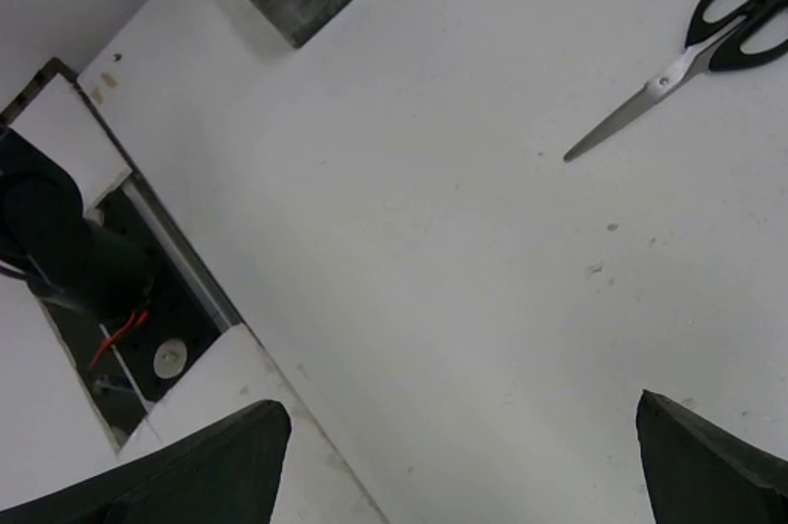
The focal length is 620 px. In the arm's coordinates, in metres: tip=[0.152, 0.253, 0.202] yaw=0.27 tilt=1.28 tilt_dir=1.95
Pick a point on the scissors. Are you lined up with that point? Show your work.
Scissors: at (715, 44)
Going straight down, the gripper lands at: (599, 495)
Offset right in the picture ≈ 0.092 m
Offset up in the picture ≈ 0.249 m
Picture right, in the arm's axes = (cos(yaw), sin(yaw)) = (cos(0.27), sin(0.27)) = (0.964, 0.267)
Picture up, in the arm's axes = (-sin(yaw), cos(yaw)) = (-0.267, 0.964)
Move = offset right × picture right + offset up × picture up = 0.092 × (0.964, 0.267) + 0.249 × (-0.267, 0.964) = (0.022, 0.265) m
Target = tip + move = (0.152, 0.253) + (0.022, 0.265) = (0.174, 0.518) m
Length of the move = √(0.022² + 0.265²) = 0.266 m
Lined up (within 0.02 m)? 0.266 ≥ 0.02, so no
